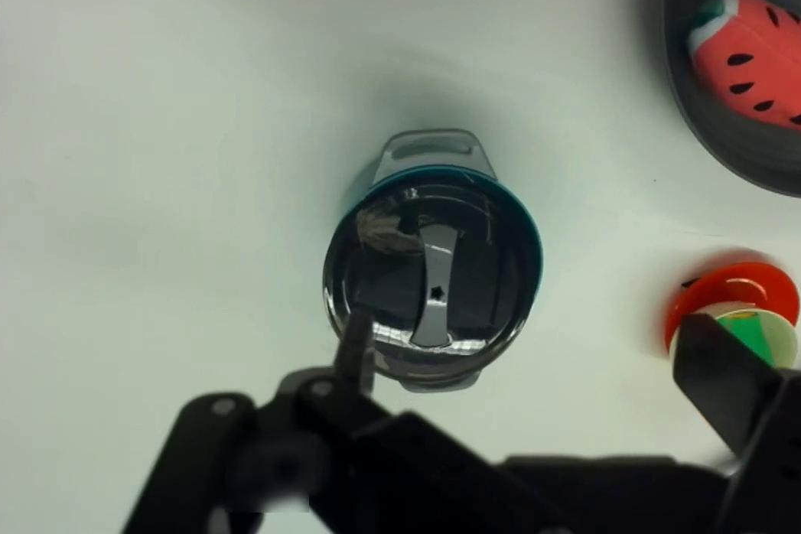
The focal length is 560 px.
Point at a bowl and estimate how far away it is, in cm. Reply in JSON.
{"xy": [779, 281], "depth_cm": 40.3}
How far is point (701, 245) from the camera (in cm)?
40.2
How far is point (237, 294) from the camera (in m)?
0.389
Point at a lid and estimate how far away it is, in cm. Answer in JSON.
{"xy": [389, 274], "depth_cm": 29.3}
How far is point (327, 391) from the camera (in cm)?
11.5
